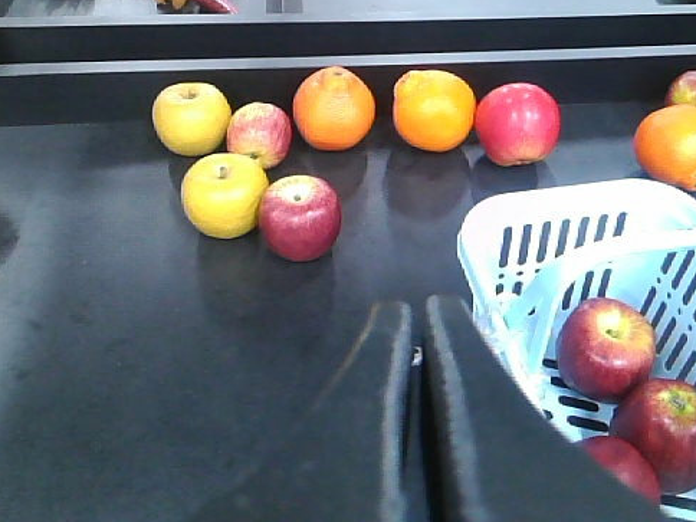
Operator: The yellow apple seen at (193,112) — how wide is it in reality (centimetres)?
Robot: Around 7.8 centimetres across.
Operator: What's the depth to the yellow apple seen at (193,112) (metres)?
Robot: Maybe 0.747 metres.
